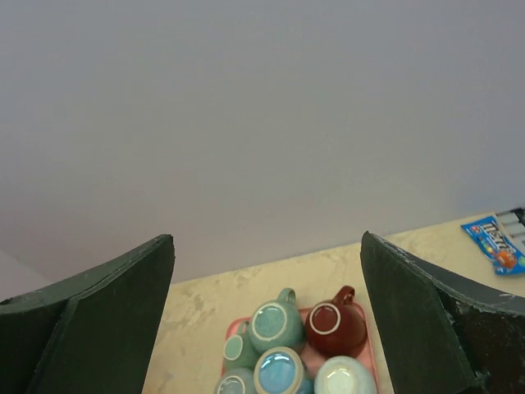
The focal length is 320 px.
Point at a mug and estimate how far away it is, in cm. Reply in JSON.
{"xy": [336, 328], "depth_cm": 55.1}
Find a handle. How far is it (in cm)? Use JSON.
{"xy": [343, 297], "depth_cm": 61.6}
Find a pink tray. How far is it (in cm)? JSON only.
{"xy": [312, 359], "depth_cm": 61.1}
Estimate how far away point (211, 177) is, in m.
0.64
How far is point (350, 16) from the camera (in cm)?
44.0
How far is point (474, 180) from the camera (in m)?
0.62
